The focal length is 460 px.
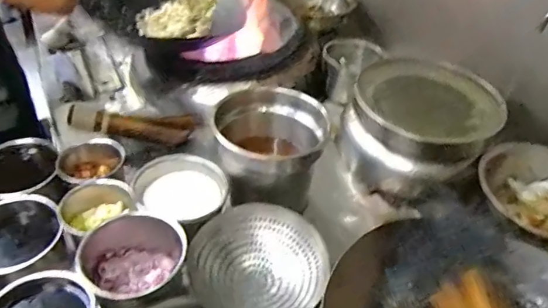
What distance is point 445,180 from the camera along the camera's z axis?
3.442 feet

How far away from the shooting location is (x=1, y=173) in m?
0.954

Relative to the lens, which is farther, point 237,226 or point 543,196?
point 543,196

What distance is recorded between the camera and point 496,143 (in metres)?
1.070

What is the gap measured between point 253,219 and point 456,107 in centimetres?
64.3

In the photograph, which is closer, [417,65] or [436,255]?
[436,255]

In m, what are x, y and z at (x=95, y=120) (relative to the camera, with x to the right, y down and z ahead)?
(-0.418, -0.079, 1.077)

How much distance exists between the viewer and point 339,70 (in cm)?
139.0

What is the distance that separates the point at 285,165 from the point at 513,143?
1.889 ft

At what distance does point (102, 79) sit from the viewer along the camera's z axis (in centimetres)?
132.7

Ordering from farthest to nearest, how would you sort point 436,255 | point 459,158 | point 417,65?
point 417,65
point 459,158
point 436,255

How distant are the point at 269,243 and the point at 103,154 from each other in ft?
1.332

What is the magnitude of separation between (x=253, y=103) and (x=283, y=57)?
0.326 meters

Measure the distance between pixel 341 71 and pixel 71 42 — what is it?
84.0 cm

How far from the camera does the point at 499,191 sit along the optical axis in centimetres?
109.8

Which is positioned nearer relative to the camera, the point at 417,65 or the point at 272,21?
the point at 417,65

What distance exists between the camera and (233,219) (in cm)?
88.9

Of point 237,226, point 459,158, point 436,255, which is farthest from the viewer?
point 459,158

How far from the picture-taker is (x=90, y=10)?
1.351 m

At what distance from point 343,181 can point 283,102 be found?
0.255 metres

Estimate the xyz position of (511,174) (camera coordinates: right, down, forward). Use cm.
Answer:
(56.8, 4.8, 110.0)

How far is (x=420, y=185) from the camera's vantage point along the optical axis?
1064mm

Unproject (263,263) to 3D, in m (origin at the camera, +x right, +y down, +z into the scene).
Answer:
(-0.019, 0.205, 0.862)
